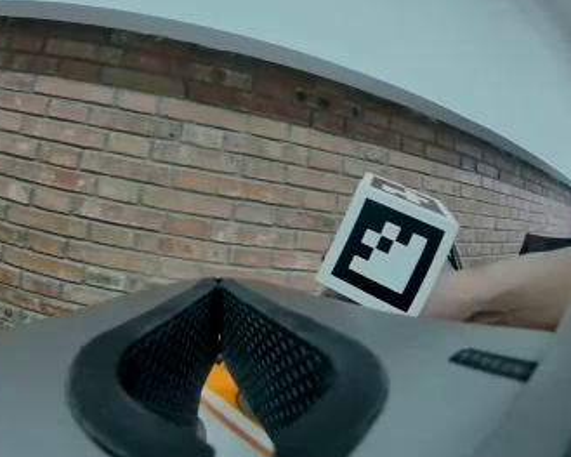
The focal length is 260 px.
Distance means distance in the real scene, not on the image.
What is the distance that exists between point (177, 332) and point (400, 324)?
6.9 centimetres

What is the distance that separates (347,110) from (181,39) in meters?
0.527

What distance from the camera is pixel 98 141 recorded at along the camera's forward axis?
19.71 inches

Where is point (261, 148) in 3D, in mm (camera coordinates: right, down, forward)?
(-60, -208, 667)

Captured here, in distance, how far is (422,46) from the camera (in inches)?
26.73

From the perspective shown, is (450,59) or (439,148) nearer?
(450,59)

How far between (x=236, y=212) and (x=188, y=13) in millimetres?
501

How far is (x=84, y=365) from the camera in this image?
0.050 metres

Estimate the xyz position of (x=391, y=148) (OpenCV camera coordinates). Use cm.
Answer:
(35.9, -24.7, 84.4)

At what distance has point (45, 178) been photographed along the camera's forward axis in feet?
1.533

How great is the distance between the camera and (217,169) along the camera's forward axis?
0.633 meters

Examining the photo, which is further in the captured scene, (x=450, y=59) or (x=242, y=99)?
(x=450, y=59)

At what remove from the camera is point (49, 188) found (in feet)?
1.565

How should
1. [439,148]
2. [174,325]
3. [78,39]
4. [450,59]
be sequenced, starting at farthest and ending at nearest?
[439,148] → [450,59] → [78,39] → [174,325]

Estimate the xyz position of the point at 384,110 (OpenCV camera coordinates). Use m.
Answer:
(0.343, -0.369, 0.809)

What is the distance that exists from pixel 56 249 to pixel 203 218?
0.393m

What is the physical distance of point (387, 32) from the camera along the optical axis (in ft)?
2.022

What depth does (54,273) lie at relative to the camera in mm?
525

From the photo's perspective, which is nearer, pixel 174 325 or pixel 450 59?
pixel 174 325

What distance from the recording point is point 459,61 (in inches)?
30.02

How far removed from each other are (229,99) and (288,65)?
0.181 metres

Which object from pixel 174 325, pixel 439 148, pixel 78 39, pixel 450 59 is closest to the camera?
pixel 174 325

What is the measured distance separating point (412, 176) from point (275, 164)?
51.6 centimetres
